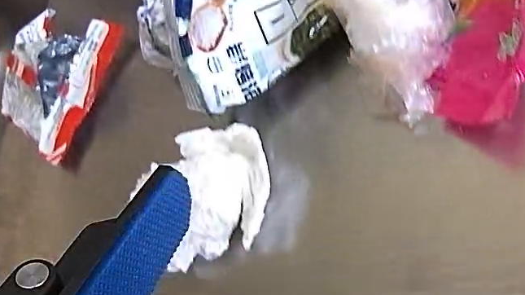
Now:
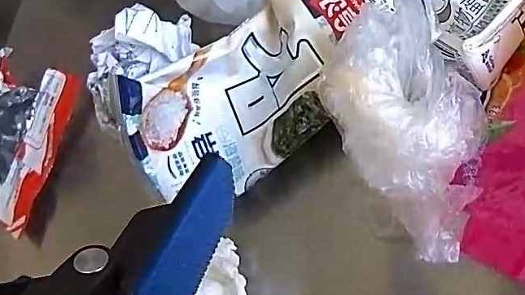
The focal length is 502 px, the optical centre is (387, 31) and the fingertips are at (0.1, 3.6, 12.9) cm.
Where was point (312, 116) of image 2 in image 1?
[322, 23]
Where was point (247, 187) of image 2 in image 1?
[270, 84]
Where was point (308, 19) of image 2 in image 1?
out of view
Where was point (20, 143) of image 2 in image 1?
[63, 84]
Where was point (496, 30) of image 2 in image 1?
out of view
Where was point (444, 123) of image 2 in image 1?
[419, 8]
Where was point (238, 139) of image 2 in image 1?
[263, 48]
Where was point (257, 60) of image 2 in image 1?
out of view
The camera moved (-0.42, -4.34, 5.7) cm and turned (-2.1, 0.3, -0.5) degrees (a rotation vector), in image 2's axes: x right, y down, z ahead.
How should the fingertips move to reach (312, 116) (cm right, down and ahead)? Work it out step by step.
Match in image 1: (322, 23)
Lens distortion: small
Without the rotation = (322, 23) rotated by (2.1, -0.3, 0.5) degrees = (319, 4)
Shift in y = 4 - 116 = -112 px
Pixels from centre = 4 - 31 = -27 px
Depth = (focal length * move down - pixels from centre * move ahead) / shift = (502 * (-4.34) - (-27) * 5.7) / (-112) = (-2178.68 - (-153.9)) / (-112) = -2024.78 / (-112) = 18.1 cm
Right of the camera = (x - centre x) * depth / focal length = (312 - 387) * 18.1 / 502 = -2.7 cm
Down from the camera = (y - centre y) * depth / focal length = (116 - 31) * 18.1 / 502 = 3.1 cm
Offset = (right, down, depth) - fingertips = (-2.7, 3.1, 18.1) - (0.1, 3.6, 12.9) = (-2.8, -0.5, 5.2) cm
Between the fingers? no
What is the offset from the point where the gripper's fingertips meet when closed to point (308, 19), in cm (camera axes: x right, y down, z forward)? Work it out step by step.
Match in image 1: out of view, so can't triangulate
Estimated depth: about 18.4 cm
Right of the camera = (x - centre x) * depth / focal length = (308 - 387) * 18.4 / 502 = -2.9 cm
Down from the camera = (y - centre y) * depth / focal length = (19 - 31) * 18.4 / 502 = -0.4 cm
Offset = (right, down, depth) - fingertips = (-2.9, -0.4, 18.4) - (0.1, 3.6, 12.9) = (-3.0, -4.0, 5.5) cm
Between the fingers? no
